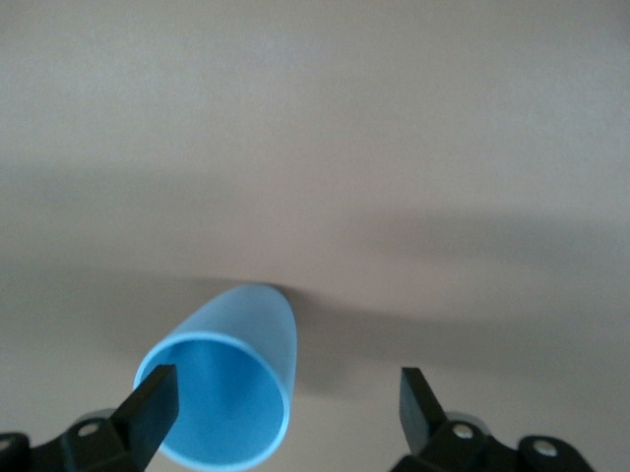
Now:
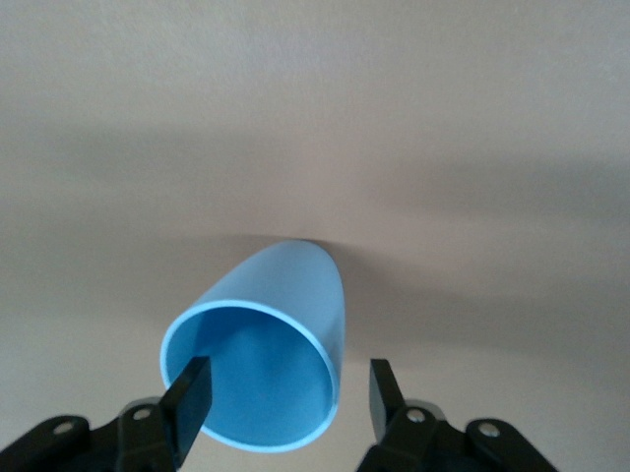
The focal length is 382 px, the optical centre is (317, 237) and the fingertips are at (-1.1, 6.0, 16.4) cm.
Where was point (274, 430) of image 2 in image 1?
[227, 450]
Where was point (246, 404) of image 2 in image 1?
[203, 426]
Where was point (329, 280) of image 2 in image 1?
[286, 320]
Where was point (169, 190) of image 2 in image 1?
[133, 233]
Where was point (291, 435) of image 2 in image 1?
[243, 455]
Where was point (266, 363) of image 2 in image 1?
[225, 391]
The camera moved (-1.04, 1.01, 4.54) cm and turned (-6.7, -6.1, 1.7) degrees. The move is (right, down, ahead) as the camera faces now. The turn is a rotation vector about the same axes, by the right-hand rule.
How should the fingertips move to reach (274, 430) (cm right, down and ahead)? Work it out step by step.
In image 1: (227, 450)
Lens distortion: too large to triangulate
Estimated depth ≈ 16.0 cm
Right of the camera = (x - centre x) · depth / focal length = (274 - 317) · 16.0 / 382 = -1.8 cm
Down from the camera = (y - centre y) · depth / focal length = (430 - 237) · 16.0 / 382 = 8.1 cm
Offset = (right, down, depth) - fingertips = (-1.8, 8.1, 16.0) - (-1.1, 6.0, 16.4) = (-0.7, 2.1, -0.4) cm
Between the fingers? no
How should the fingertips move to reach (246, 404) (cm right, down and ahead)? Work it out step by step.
In image 1: (203, 426)
Lens distortion: too large to triangulate
Estimated depth ≈ 16.8 cm
Right of the camera = (x - centre x) · depth / focal length = (246 - 317) · 16.8 / 382 = -3.1 cm
Down from the camera = (y - centre y) · depth / focal length = (404 - 237) · 16.8 / 382 = 7.3 cm
Offset = (right, down, depth) - fingertips = (-3.1, 7.3, 16.8) - (-1.1, 6.0, 16.4) = (-2.0, 1.3, 0.4) cm
Between the fingers? maybe
